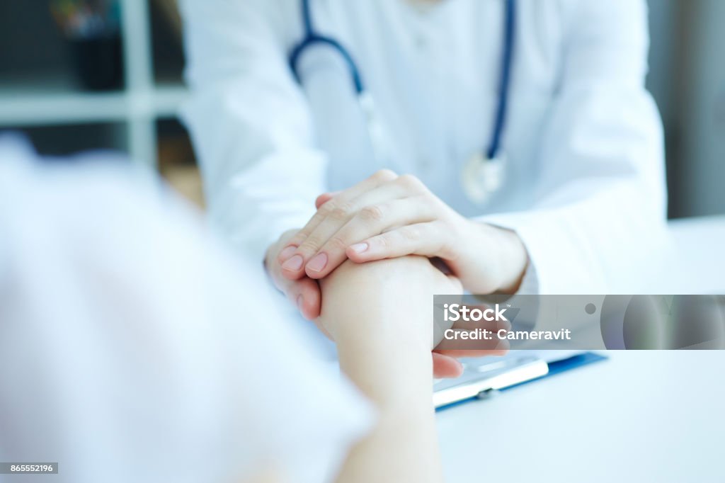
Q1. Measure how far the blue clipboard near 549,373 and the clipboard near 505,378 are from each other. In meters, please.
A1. 0.039 meters.

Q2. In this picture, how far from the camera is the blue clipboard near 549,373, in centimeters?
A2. 74.0 centimeters.

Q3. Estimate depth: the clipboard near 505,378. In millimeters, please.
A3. 722 millimeters.

